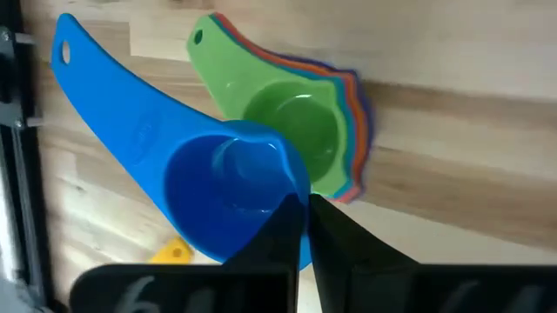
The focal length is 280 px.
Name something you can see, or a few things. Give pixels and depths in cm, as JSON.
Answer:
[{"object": "blue cup", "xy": [225, 188], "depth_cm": 12.9}]

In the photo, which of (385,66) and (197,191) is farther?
(385,66)

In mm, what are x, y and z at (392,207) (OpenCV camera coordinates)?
(83, 36, 209)

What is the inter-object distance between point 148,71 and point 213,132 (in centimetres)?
22.7

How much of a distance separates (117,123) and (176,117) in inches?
1.53

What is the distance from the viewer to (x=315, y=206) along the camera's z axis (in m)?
0.09

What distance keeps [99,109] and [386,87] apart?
17.4 centimetres

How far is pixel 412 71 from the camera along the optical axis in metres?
0.19

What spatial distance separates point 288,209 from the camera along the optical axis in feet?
0.29

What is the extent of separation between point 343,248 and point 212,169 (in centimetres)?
7.8

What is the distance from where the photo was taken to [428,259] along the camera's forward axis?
205mm

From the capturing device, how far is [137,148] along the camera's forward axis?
0.12 m

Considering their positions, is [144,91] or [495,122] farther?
[495,122]

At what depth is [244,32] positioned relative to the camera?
0.762ft

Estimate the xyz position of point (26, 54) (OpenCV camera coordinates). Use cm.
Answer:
(-33.5, -13.8, 36.9)

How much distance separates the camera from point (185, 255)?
1.014 feet

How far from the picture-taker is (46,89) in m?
0.37

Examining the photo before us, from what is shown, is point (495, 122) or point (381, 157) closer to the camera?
point (495, 122)
